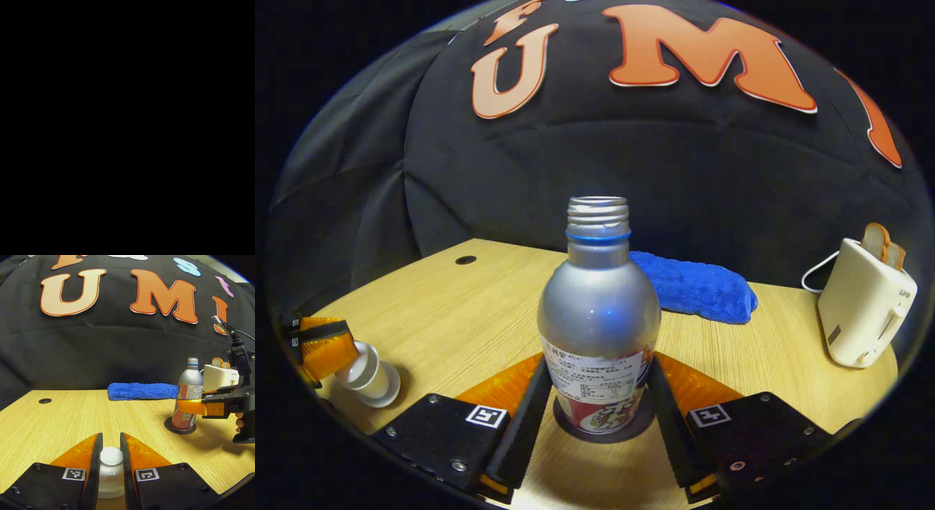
lens-to-white teacup lid seen at 111,456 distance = 9.7 cm
the wooden table seen at 53,424/the surface at 160,411 closer to camera = the wooden table seen at 53,424
lens-to-surface at 129,448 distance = 11.1 cm
farther from camera (the surface at 13,334 vs the surface at 26,454) = the surface at 13,334
